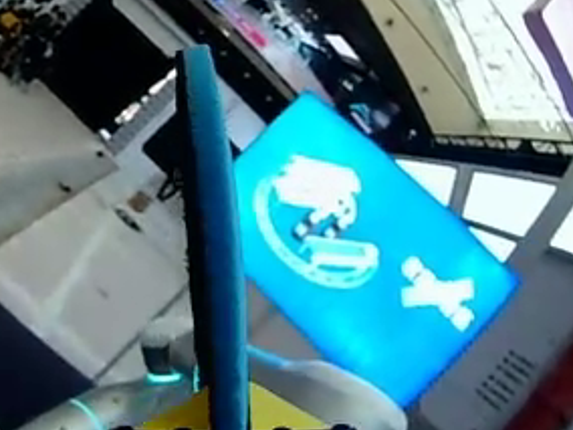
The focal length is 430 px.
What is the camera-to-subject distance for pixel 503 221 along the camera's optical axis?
3.14m

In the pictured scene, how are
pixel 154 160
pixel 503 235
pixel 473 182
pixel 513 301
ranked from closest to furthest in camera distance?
pixel 513 301 → pixel 503 235 → pixel 473 182 → pixel 154 160

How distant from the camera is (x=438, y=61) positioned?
5.66 meters

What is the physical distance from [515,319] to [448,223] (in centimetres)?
168.5

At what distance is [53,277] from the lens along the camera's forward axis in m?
2.81

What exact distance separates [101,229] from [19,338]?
13.006 feet

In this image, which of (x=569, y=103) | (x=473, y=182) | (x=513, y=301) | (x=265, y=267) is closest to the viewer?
(x=265, y=267)

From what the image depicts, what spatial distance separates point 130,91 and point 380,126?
4260mm

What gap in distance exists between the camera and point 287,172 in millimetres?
1508

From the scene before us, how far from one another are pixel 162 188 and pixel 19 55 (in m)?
3.58

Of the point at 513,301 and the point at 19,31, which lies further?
the point at 19,31

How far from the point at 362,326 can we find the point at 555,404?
161.6 cm

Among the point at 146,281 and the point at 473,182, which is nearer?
the point at 473,182

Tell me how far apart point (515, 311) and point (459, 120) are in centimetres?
408.1

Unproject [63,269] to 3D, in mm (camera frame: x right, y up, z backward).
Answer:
(-1750, -432, -3027)

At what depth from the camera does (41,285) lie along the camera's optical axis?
2.56m

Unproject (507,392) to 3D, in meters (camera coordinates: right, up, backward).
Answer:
(1.412, -1.084, -2.252)

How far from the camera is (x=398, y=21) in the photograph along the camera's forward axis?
5.66 meters

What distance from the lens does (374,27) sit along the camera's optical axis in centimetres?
600.2

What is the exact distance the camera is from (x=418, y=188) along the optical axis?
4.677 feet

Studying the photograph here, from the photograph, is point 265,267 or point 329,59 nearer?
point 265,267

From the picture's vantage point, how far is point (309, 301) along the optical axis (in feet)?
4.63

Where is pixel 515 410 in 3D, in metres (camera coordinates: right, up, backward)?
(1.419, -1.155, -2.121)
